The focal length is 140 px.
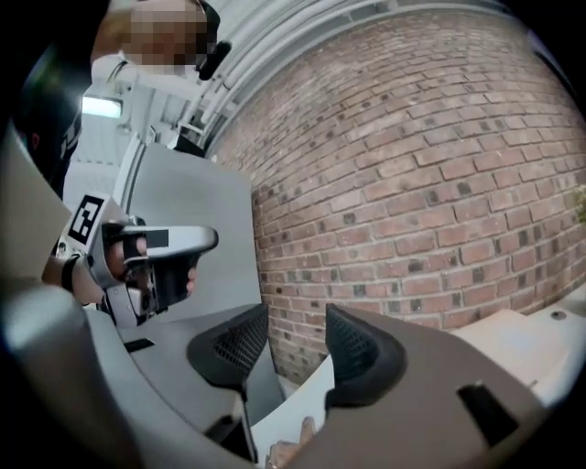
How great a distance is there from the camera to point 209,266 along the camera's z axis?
0.473m

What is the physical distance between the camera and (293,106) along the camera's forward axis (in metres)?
0.653

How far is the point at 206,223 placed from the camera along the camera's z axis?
1.616 feet

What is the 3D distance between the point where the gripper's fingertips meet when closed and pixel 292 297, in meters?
0.543

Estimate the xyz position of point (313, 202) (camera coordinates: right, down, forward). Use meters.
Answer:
(0.078, -0.126, 0.548)

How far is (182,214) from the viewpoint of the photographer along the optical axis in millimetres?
424

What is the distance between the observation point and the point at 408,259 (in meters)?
0.336

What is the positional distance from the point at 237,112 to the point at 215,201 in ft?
4.549

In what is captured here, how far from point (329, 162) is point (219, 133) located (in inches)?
69.11

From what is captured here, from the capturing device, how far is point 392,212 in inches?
14.67

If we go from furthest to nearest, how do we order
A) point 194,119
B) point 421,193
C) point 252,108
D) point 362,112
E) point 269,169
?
point 194,119 > point 252,108 > point 269,169 > point 362,112 > point 421,193

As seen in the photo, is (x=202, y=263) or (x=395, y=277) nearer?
(x=395, y=277)

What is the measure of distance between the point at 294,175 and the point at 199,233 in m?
0.561

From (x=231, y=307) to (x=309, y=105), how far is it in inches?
41.25

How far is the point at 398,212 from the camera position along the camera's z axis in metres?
0.361

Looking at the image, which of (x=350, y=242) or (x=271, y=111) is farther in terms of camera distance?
(x=271, y=111)

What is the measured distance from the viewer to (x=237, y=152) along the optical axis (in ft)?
3.321

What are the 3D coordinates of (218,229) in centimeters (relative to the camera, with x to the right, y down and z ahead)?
(-31.1, -1.9, 52.9)

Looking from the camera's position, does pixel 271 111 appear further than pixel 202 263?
Yes

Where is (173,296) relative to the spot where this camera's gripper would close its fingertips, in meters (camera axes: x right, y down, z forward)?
(-0.153, 0.029, 0.034)

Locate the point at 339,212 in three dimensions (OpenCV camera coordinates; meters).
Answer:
(0.161, -0.079, 0.483)

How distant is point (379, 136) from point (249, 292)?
2.694 ft

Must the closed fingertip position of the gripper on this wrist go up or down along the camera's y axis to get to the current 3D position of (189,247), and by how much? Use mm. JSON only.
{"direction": "up", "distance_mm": 38}

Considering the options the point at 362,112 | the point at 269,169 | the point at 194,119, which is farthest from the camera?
the point at 194,119

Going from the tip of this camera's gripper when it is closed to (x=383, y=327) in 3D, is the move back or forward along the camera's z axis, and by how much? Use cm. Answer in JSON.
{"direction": "back", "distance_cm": 4.8}

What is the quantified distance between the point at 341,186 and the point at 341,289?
37.2 cm

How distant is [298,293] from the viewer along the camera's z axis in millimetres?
574
